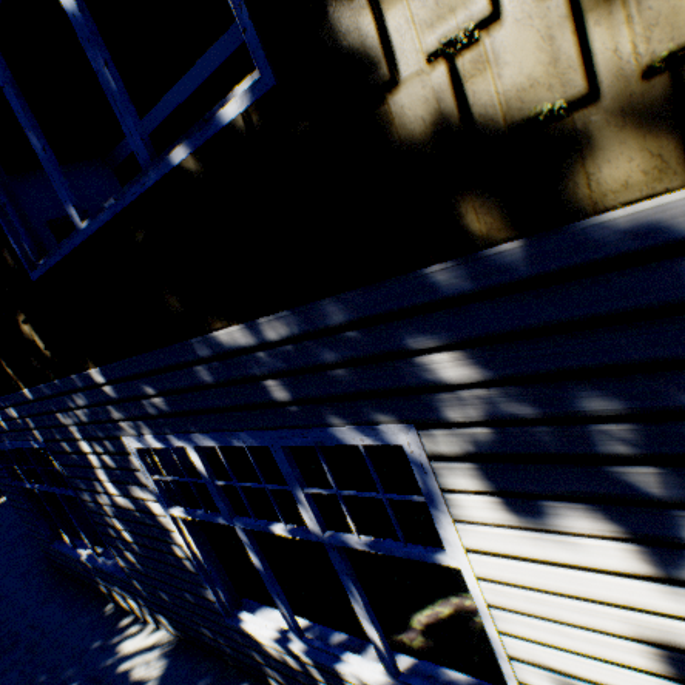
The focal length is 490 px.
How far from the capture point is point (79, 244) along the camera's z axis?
10.0ft

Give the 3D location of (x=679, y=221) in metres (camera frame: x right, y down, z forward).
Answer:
(0.85, -0.30, 1.39)

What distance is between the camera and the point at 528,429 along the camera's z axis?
73.9 inches

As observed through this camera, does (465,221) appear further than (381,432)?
No

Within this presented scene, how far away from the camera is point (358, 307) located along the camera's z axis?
6.77 ft

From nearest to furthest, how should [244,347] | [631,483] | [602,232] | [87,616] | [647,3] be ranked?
[647,3], [602,232], [631,483], [244,347], [87,616]

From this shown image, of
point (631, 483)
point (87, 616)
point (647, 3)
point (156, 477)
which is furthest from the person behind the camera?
point (87, 616)

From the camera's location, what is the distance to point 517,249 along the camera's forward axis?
1.63m

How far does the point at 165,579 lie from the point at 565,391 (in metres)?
4.82

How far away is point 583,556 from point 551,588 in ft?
0.88

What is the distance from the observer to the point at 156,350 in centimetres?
310

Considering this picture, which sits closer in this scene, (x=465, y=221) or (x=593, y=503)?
(x=465, y=221)

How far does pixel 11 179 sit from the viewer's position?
900 cm

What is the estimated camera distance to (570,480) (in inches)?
73.7

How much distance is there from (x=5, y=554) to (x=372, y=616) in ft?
36.5

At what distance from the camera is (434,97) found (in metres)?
1.58

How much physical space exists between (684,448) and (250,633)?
13.1 ft

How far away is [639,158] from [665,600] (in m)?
1.54

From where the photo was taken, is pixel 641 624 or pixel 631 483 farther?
pixel 641 624

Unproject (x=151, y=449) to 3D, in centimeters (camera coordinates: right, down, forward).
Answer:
(-155, 88, 380)

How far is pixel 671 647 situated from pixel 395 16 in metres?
2.40

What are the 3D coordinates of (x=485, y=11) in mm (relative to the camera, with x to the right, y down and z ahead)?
(368, -876, 1423)

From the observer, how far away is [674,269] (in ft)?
4.73
